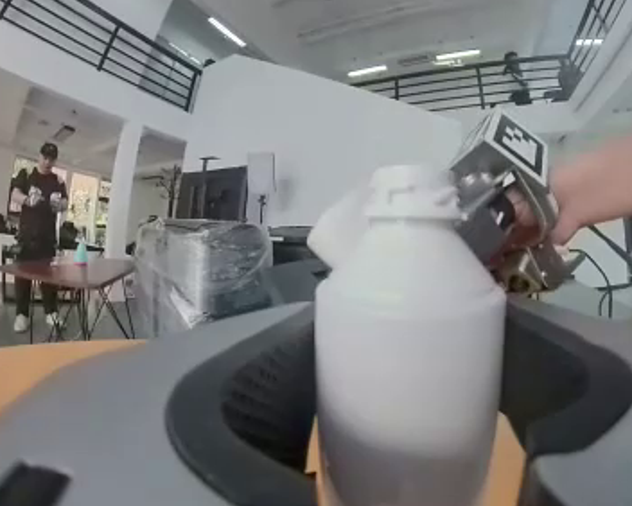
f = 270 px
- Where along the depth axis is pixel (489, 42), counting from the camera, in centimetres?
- ~502.9 centimetres
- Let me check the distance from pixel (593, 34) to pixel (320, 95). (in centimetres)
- ~480.6 centimetres
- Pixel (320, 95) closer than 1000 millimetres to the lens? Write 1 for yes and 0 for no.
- 0
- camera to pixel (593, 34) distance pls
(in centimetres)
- ~187.1 centimetres
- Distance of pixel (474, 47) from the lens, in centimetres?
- ~547.9 centimetres
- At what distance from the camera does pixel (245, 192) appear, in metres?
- ~3.471 metres
